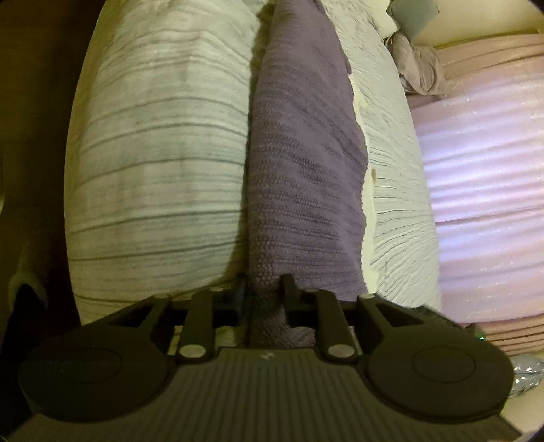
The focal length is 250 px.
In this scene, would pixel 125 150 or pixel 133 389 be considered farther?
pixel 125 150

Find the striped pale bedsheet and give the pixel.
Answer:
(153, 169)

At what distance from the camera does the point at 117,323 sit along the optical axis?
0.236ft

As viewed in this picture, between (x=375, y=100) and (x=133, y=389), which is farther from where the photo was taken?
(x=375, y=100)

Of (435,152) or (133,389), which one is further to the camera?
(435,152)

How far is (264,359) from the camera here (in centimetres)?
6.2

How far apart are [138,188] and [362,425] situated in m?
0.14

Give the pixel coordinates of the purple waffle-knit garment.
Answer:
(302, 153)

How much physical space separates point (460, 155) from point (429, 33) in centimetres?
99.0

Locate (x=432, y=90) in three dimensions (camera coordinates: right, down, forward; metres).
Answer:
(1.260, -0.977, 1.454)

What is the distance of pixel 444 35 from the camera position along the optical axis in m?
1.23

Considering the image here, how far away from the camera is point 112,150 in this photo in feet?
0.43

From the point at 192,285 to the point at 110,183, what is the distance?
0.255 ft

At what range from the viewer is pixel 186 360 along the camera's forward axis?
0.06m

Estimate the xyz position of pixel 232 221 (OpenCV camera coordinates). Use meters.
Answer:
(-0.021, 0.002, 0.152)

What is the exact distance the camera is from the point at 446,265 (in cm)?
148.3

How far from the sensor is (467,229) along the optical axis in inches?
54.97

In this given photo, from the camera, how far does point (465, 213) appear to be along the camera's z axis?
1.41 metres

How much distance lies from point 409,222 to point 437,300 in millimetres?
703
